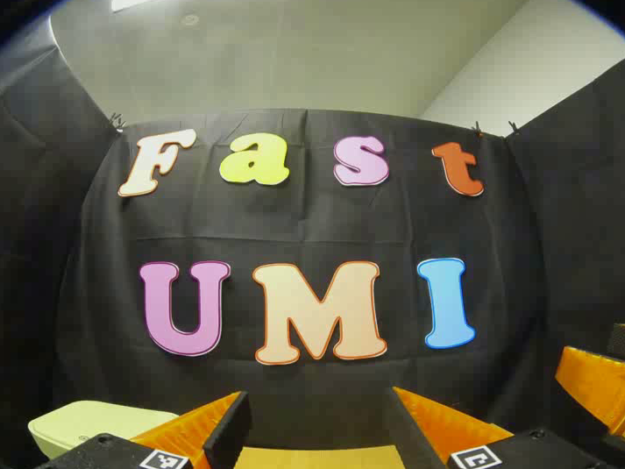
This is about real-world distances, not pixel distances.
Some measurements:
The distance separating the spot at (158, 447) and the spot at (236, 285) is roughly 66.4cm.
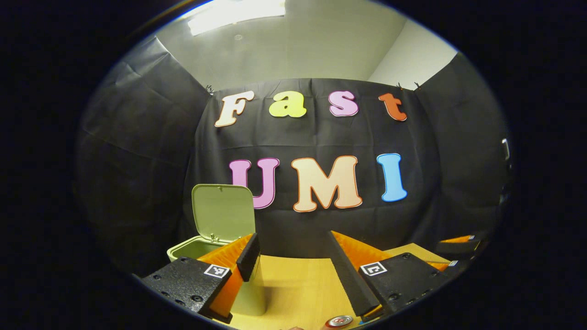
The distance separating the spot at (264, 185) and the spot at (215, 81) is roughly 231.2cm.
